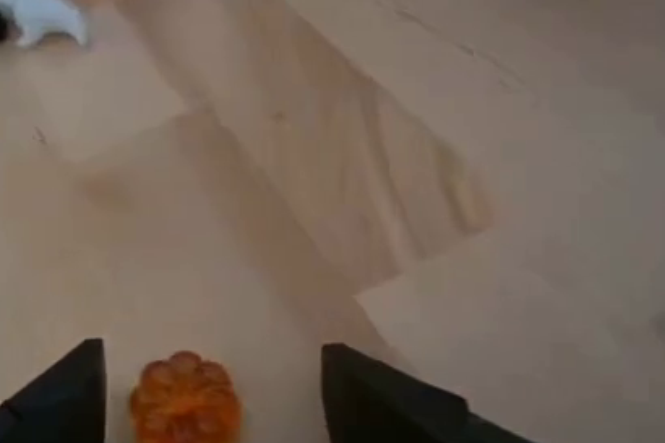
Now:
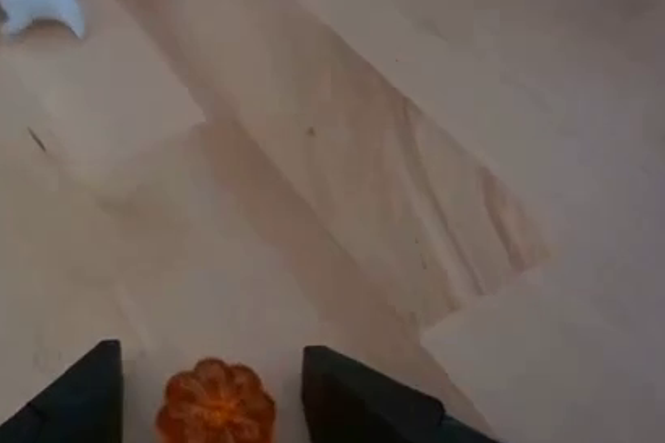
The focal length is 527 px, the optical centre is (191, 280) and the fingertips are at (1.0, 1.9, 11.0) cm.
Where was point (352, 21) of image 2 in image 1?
[328, 15]
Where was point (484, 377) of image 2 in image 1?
[423, 339]
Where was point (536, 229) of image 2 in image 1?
[487, 199]
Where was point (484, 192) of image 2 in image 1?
[438, 162]
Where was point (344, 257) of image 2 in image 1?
[300, 232]
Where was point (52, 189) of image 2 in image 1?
[48, 178]
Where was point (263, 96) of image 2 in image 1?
[238, 87]
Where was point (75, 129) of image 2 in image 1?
[71, 124]
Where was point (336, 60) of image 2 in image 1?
[308, 50]
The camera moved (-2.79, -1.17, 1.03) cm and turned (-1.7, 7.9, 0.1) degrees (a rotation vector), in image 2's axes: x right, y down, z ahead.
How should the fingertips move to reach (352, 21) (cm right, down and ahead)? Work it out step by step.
In image 1: (328, 15)
Lens distortion: small
Without the rotation = (328, 15) rotated by (1.7, -7.9, -0.1) degrees = (254, 2)
Disparity in x = 254 − 352 = -98 px
Pixels from centre = 254 − 191 = 63 px
Depth = (focal length × move right − pixels from centre × move ahead) ÷ disparity = (527 × (-2.79) − 63 × 1.03) ÷ (-98) = (-1470.33 − 64.89) ÷ (-98) = -1535.22 ÷ (-98) = 15.7 cm
Right of the camera = (x − centre x) × depth ÷ focal length = (352 − 191) × 15.7 ÷ 527 = 4.8 cm
Down from the camera = (y − centre y) × depth ÷ focal length = (21 − 280) × 15.7 ÷ 527 = -7.7 cm
Offset = (right, down, depth) − fingertips = (4.8, -7.7, 15.7) − (1.0, 1.9, 11.0) = (3.8, -9.6, 4.7) cm
Between the fingers? no
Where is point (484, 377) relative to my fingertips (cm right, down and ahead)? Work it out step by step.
In image 1: (423, 339)
Lens distortion: small
Without the rotation = (423, 339) rotated by (1.7, -7.9, -0.1) degrees = (340, 320)
Disparity in x = 340 − 484 = -144 px
Pixels from centre = 340 − 191 = 149 px
Depth = (focal length × move right − pixels from centre × move ahead) ÷ disparity = (527 × (-2.79) − 149 × 1.03) ÷ (-144) = (-1470.33 − 153.47) ÷ (-144) = -1623.8 ÷ (-144) = 11.3 cm
Right of the camera = (x − centre x) × depth ÷ focal length = (484 − 191) × 11.3 ÷ 527 = 6.3 cm
Down from the camera = (y − centre y) × depth ÷ focal length = (377 − 280) × 11.3 ÷ 527 = 2.1 cm
Offset = (right, down, depth) − fingertips = (6.3, 2.1, 11.3) − (1.0, 1.9, 11.0) = (5.3, 0.2, 0.3) cm
Between the fingers? no
